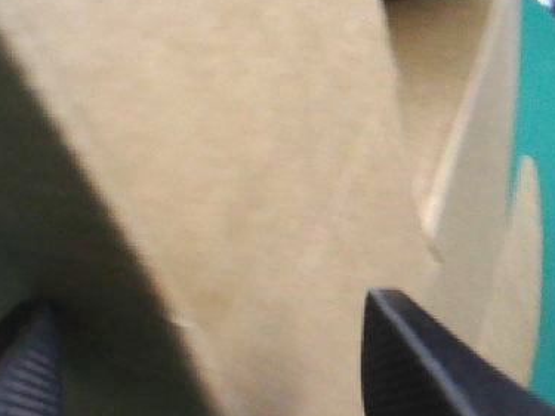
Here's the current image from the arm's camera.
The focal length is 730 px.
how far is the surface at (43,394) from the surface at (352,293) in real life
(in meters) -> 0.078
Which sits in front relative to the camera, the surface at (31,345) or the surface at (352,293)? -> surface at (31,345)
how far away is the surface at (259,154) from the camera in this shot
(in meters) -> 0.125
what's the real distance the surface at (31,345) to the surface at (117,243)
(in meters) -> 0.019
Estimate, in the real 3D scene, the distance from the surface at (151,160) to the surface at (259,154). (in meters) -> 0.030
